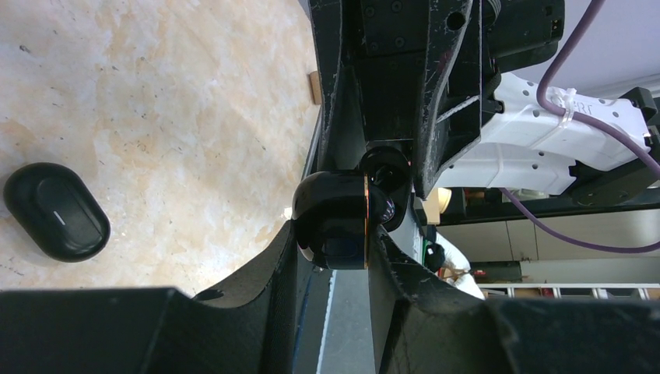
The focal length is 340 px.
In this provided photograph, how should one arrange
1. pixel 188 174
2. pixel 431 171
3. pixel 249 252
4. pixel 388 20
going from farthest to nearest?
pixel 249 252 → pixel 188 174 → pixel 388 20 → pixel 431 171

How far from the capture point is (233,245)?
0.35m

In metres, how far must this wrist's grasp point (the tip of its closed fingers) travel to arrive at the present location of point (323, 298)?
0.36

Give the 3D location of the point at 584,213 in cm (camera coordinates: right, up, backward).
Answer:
(296.8, -32.0, -397.4)

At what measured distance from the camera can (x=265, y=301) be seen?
65mm

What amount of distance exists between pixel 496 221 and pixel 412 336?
486.8cm

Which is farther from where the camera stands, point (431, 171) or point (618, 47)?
point (618, 47)

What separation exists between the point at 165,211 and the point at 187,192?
0.097 feet

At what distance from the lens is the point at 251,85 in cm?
41.6

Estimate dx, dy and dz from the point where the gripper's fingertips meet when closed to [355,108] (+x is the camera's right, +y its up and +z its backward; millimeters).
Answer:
(10, 61, -29)

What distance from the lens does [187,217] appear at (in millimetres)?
309

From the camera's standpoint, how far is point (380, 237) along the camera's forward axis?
12.2 centimetres

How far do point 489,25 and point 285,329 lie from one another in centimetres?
23.6

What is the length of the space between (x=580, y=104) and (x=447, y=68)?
0.27 meters

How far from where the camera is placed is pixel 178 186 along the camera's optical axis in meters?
0.30

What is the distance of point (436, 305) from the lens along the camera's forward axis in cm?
6.4

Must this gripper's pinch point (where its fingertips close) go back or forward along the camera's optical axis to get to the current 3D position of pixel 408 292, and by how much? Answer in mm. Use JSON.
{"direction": "back", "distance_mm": 75}

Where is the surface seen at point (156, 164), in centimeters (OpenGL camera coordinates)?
(-15.5, 2.0, -28.9)

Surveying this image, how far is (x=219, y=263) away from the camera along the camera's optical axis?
1.100 ft

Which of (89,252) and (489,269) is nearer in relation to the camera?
(89,252)

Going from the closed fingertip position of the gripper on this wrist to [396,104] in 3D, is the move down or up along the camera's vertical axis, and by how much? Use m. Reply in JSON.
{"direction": "up", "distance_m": 0.065}

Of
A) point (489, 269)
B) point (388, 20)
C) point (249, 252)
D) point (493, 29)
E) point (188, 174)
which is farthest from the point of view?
point (489, 269)

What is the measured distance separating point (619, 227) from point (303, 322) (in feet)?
15.62

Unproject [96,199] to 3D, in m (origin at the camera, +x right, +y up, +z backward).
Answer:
(-0.175, -0.009, -0.243)

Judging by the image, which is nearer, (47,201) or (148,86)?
(47,201)

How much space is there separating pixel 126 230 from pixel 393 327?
0.836ft

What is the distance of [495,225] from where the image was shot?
447.2cm
